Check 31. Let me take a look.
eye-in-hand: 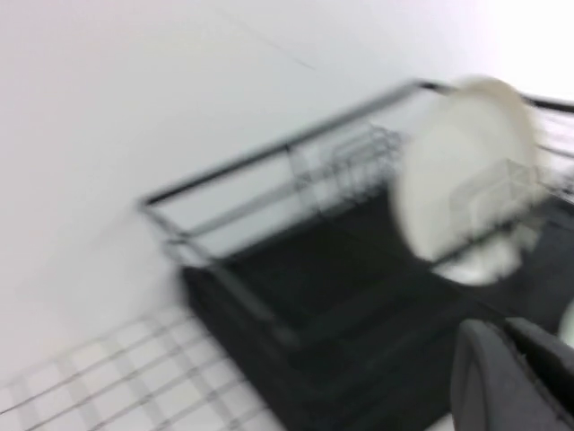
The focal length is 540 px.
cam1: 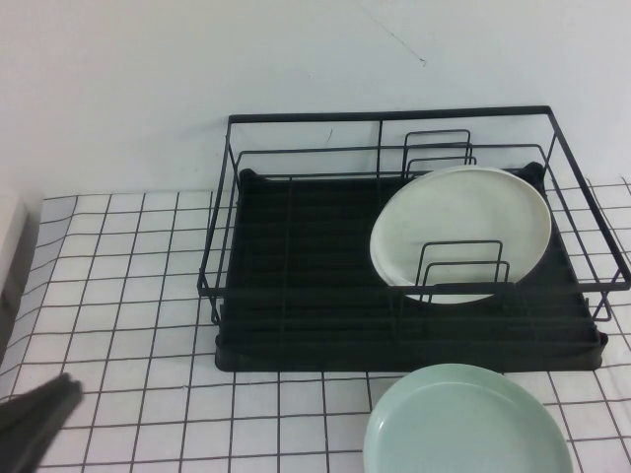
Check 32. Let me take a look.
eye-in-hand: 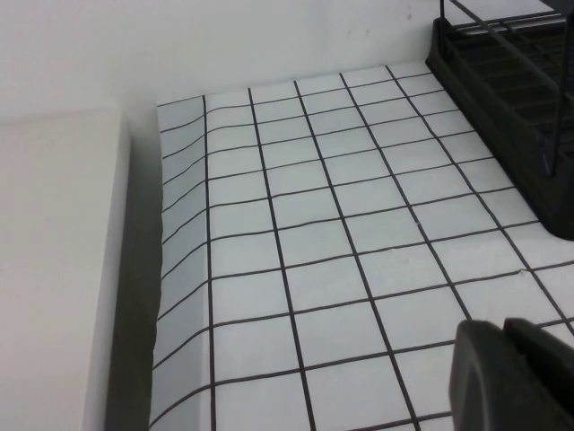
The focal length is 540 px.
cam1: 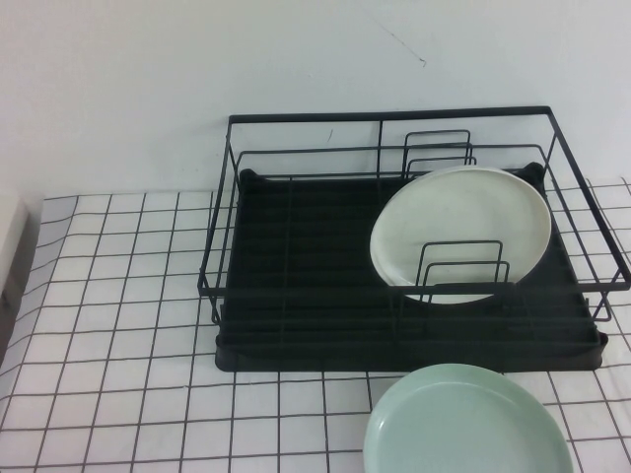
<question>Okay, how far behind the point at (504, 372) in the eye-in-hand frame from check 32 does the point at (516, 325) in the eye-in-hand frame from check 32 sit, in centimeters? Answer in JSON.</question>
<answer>{"estimate_cm": 2.1}</answer>
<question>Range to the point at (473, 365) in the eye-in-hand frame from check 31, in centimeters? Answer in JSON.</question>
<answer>{"estimate_cm": 10.1}</answer>
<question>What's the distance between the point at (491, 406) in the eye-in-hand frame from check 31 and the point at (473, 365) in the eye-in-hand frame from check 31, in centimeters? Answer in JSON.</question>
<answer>{"estimate_cm": 1.9}</answer>
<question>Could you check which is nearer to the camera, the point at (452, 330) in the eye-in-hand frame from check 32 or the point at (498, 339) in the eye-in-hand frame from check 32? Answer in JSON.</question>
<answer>{"estimate": "point at (498, 339) in the eye-in-hand frame from check 32"}</answer>
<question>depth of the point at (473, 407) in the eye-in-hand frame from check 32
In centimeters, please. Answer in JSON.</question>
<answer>{"estimate_cm": 10.2}</answer>
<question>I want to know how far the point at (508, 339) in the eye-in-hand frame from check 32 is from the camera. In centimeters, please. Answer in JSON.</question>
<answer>{"estimate_cm": 10.3}</answer>
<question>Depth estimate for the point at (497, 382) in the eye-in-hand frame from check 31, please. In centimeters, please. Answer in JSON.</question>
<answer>{"estimate_cm": 8.8}</answer>
